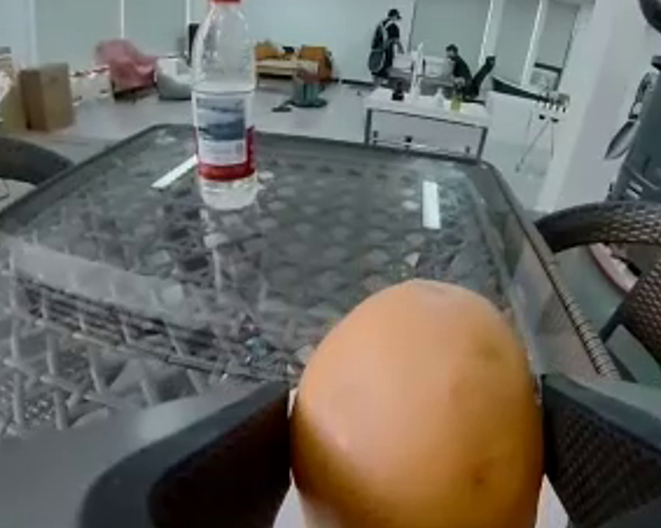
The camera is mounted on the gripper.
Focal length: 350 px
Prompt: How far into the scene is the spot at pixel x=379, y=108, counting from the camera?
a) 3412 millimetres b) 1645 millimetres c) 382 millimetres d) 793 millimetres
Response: b)

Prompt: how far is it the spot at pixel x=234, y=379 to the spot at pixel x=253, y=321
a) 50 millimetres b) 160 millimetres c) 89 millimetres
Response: a)

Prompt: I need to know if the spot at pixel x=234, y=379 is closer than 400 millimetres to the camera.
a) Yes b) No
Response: a)

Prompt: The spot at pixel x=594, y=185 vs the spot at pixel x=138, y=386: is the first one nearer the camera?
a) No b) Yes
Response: a)

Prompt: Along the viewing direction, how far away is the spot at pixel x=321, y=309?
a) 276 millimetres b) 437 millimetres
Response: a)

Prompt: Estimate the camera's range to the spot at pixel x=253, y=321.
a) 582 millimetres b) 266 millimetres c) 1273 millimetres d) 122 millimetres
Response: b)

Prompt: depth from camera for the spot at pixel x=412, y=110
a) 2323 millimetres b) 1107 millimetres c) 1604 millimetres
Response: c)

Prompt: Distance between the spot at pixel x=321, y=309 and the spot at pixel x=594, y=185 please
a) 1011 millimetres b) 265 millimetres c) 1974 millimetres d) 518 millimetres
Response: c)

